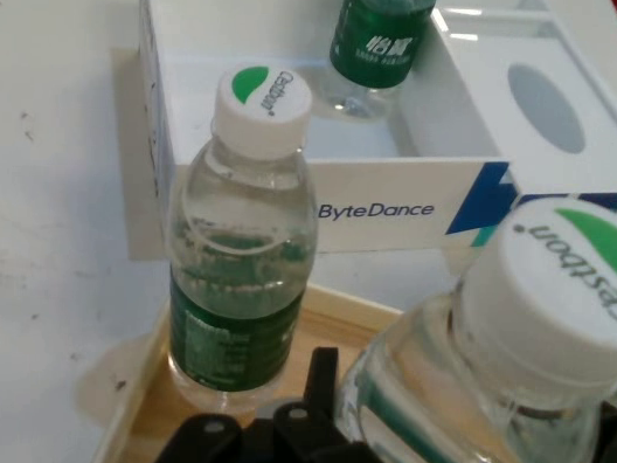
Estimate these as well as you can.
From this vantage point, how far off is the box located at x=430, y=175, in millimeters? 407 mm
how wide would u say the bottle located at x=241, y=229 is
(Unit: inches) 2.3 in
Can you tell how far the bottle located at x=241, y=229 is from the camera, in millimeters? 255 mm
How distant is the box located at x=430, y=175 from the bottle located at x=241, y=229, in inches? 7.2 in
